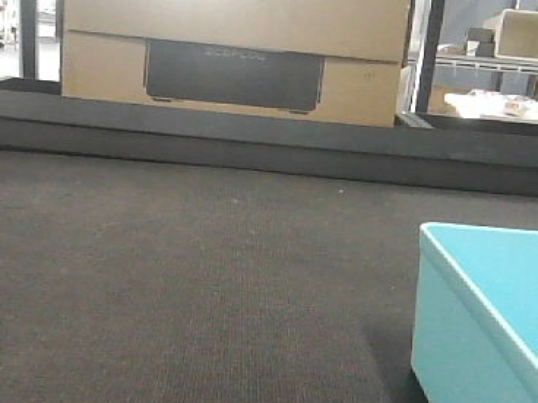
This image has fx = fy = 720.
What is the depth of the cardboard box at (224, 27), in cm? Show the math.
Physical span ≈ 45.4 cm
Opposite edges: (66, 13), (406, 44)
Span in the image = √((406 - 66)² + (44 - 13)²) = 341 px
Distance from the camera = focal length × physical span / span in the image = 720 × 45.4 / 341 = 95.9 cm
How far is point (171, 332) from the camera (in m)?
0.52
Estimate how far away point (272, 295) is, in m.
0.60
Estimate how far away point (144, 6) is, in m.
0.95
